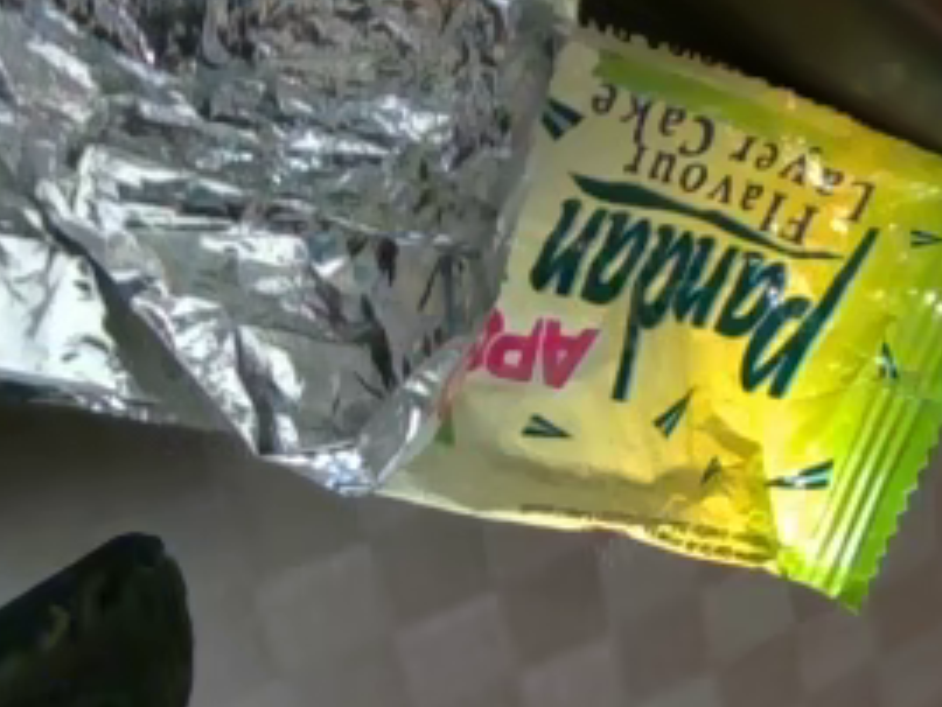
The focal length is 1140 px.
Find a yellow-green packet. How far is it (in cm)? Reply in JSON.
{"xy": [761, 260], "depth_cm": 12.2}
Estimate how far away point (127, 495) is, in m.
0.115
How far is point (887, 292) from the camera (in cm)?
12.9
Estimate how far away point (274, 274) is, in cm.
8.7
